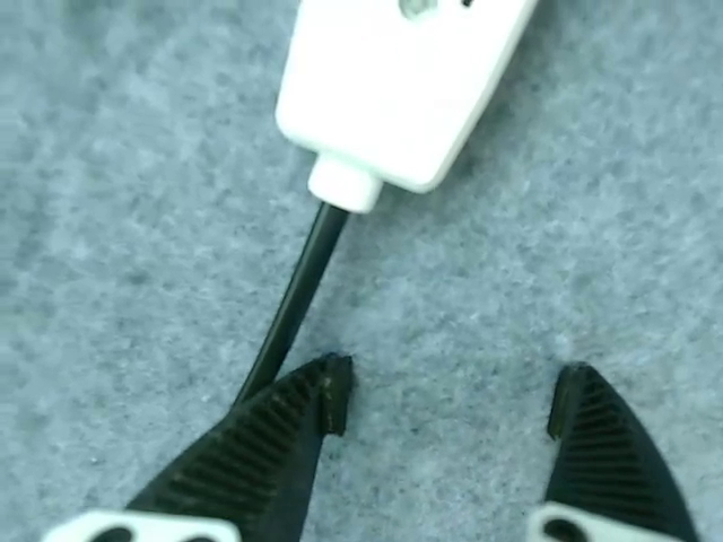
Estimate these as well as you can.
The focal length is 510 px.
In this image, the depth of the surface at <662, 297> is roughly 13.8cm.
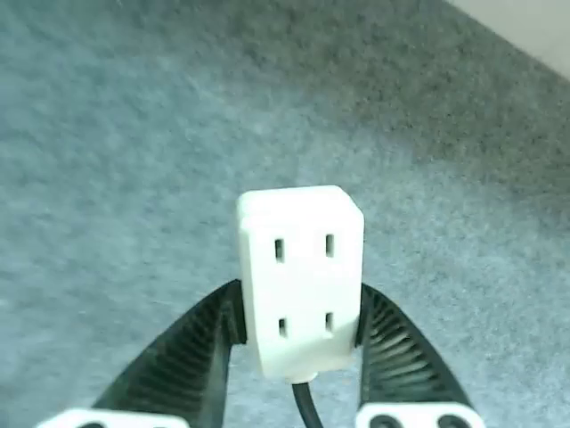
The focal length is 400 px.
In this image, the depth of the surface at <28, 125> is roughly 17.0cm.
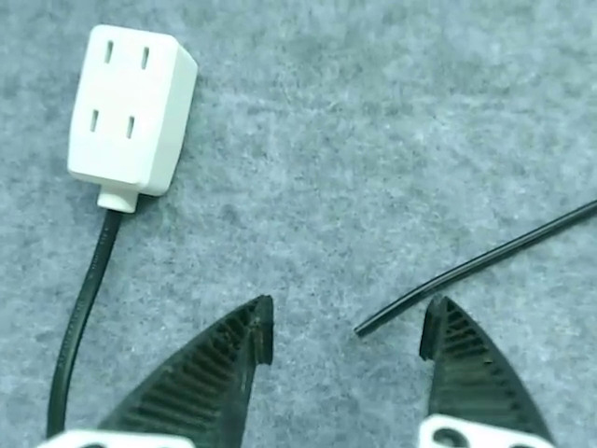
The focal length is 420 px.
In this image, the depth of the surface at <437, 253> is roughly 13.1cm.
